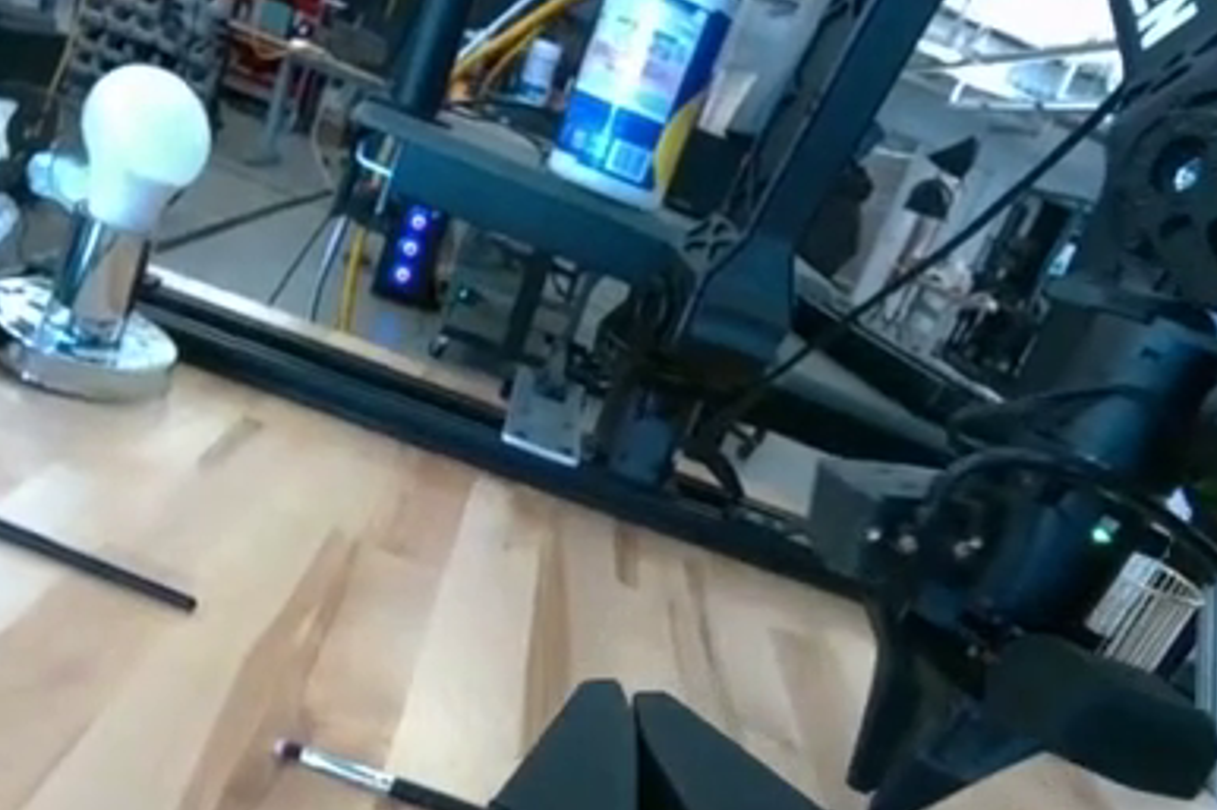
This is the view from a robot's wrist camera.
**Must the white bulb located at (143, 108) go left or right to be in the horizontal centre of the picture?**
Right

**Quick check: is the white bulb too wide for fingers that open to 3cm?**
Yep

